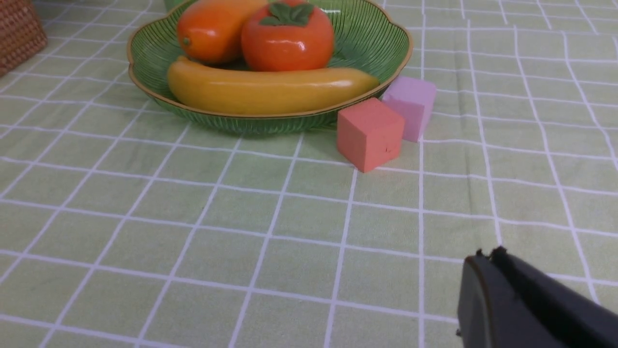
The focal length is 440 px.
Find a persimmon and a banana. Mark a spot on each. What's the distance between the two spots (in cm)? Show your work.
Persimmon: pixel (288, 30), depth ≈ 33.3 cm
Banana: pixel (219, 91), depth ≈ 33.1 cm
Offset in the image plane ≈ 6.9 cm
Depth offset = 33.3 - 33.1 = 0.2 cm
Distance = sqrt(offset in the image plane^2 + depth offset^2) = sqrt(6.9^2 + 0.2^2) = 6.9 cm
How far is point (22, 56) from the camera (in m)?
0.442
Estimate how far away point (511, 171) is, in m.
0.324
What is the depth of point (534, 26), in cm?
50.0
